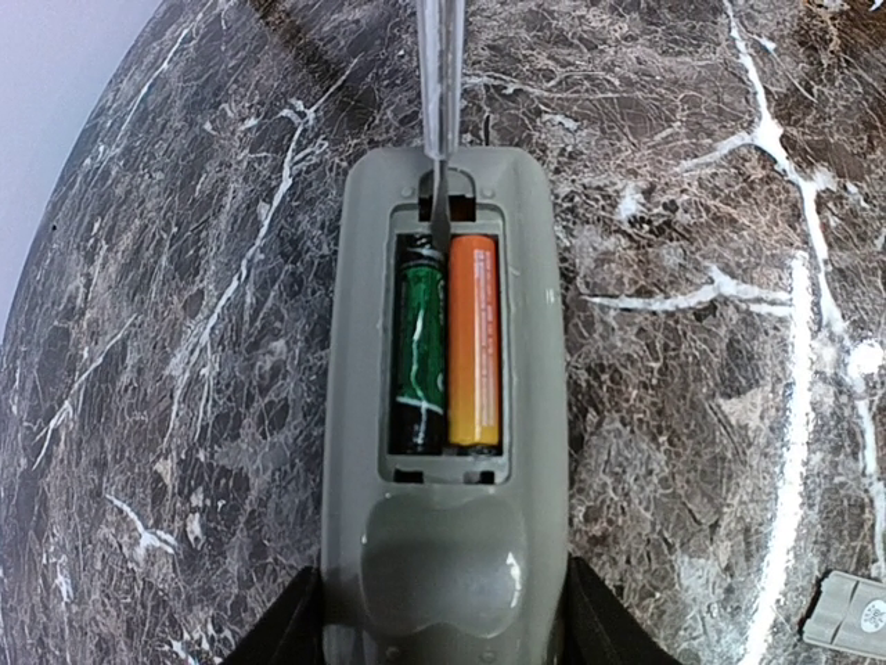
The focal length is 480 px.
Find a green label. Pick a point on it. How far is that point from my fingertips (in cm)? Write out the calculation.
Where the fingertips would meet: at (442, 586), depth ≈ 9.2 cm
Green label: at (422, 297), depth ≈ 9.5 cm
Forward = object depth − fingertip depth = 9.5 − 9.2 = 0.3 cm
Right of the fingertips ≈ -0.4 cm
Down from the fingertips ≈ -6.1 cm
Distance = √(forward² + right² + down²) = √(0.3² + (-0.4)² + (-6.1)²) = 6.1 cm
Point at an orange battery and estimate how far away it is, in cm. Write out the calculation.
Position in the image: (475, 349)
Opposite edges: (474, 236), (474, 445)
Apparent size = 445 − 236 = 209 px
True size ≈ 4.2 cm
Depth = focal length × true size ÷ apparent size = 480 × 4.2 ÷ 209 = 9.6 cm
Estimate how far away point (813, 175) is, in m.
0.129
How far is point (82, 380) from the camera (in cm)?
25.3
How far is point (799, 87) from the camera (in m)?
0.137
